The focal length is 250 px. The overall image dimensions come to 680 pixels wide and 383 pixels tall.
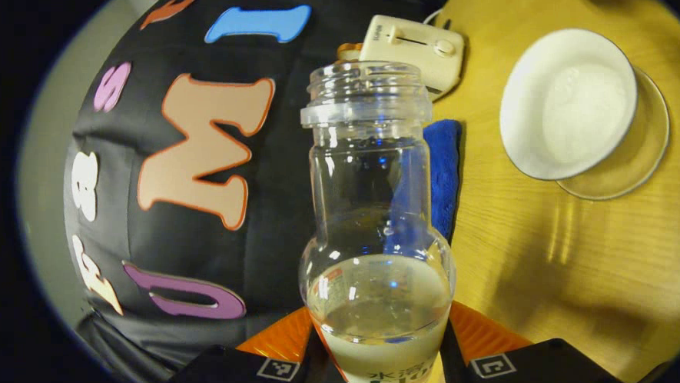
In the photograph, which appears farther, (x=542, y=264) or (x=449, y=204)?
(x=449, y=204)

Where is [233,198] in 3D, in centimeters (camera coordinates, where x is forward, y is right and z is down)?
(47.6, -22.0, 1.6)

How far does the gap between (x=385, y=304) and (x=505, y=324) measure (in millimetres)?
144

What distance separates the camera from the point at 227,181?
0.475 metres

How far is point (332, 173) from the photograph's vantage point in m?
0.079

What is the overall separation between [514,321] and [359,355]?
134mm

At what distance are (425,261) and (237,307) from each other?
1.865 ft

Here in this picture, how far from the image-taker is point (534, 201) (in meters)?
0.144

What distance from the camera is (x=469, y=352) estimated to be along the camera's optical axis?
67 millimetres

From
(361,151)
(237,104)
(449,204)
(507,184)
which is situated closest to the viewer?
(361,151)

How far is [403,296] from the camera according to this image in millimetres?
77

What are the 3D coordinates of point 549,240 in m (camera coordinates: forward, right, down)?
(0.120, 0.141, 0.038)

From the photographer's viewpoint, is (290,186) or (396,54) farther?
(290,186)

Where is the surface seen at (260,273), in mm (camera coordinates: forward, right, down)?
(489, -179, 197)

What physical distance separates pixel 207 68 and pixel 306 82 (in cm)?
26.7

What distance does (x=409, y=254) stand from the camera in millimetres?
79

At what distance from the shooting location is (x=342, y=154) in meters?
0.076

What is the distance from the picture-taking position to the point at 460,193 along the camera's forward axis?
256 mm

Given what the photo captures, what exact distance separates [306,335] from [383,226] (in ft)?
0.235

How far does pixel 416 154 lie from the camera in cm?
7.7

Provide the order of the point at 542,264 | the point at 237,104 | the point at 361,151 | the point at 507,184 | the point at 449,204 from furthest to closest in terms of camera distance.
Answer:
the point at 237,104
the point at 449,204
the point at 507,184
the point at 542,264
the point at 361,151

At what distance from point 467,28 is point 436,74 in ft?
0.501

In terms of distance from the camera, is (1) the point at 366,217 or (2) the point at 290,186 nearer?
(1) the point at 366,217
